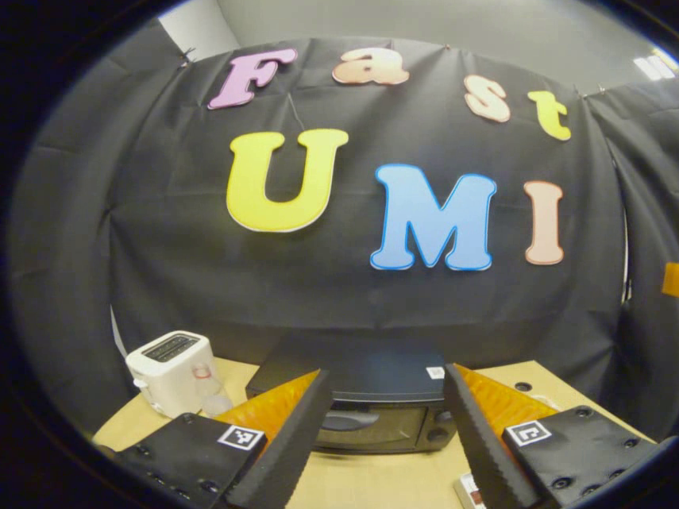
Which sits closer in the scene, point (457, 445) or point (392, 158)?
point (457, 445)

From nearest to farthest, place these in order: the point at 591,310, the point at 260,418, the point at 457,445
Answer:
the point at 260,418 → the point at 457,445 → the point at 591,310

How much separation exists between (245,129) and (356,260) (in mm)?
577

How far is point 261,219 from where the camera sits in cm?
66.4

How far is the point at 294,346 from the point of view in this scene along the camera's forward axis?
0.501 m

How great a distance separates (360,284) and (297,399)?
569mm

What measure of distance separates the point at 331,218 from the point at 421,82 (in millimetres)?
579

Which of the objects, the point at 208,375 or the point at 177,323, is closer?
the point at 208,375

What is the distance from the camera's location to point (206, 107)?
26.76 inches

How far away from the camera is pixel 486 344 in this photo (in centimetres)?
65.2

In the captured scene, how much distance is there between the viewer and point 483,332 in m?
0.650

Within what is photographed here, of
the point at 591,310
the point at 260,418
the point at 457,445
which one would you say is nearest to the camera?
the point at 260,418

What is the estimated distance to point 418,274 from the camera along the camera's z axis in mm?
660

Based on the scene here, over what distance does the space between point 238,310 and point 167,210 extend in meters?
0.436

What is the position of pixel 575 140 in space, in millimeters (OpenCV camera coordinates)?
(852, -508, 543)

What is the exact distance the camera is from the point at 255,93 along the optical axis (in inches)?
26.01

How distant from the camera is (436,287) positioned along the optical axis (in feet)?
2.155

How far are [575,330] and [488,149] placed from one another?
2.689ft

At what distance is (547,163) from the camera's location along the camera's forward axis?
1.905 feet

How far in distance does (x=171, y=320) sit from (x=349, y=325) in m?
0.623

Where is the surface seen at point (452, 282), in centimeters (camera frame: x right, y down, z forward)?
(31.1, 8.8, 65.2)

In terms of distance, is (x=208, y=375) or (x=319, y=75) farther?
(x=319, y=75)

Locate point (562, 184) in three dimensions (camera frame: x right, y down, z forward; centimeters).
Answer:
(74.1, -28.3, 58.3)
